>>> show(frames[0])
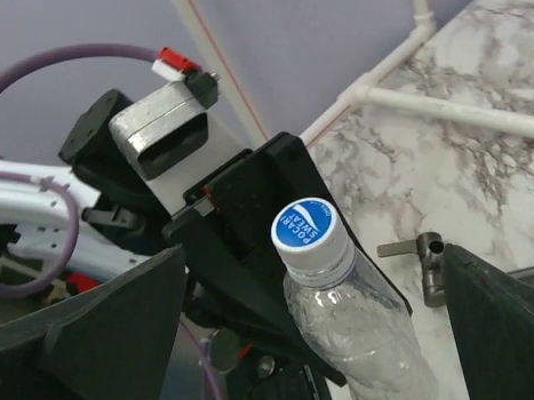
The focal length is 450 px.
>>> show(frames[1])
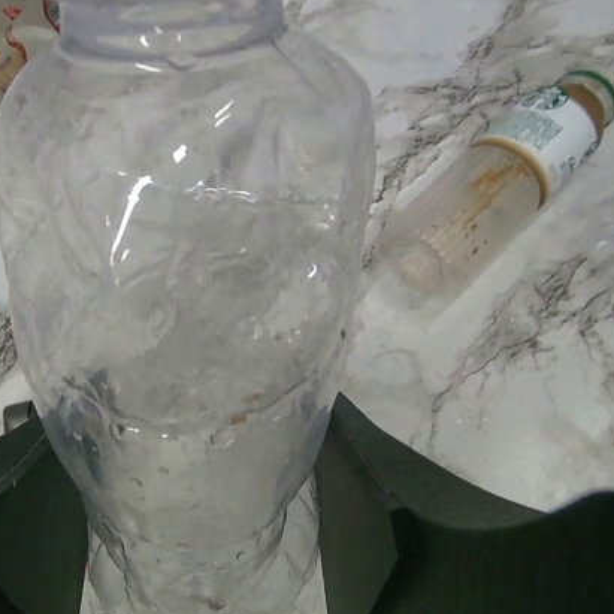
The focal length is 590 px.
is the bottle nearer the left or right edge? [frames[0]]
Right.
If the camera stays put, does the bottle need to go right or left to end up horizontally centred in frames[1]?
Left.
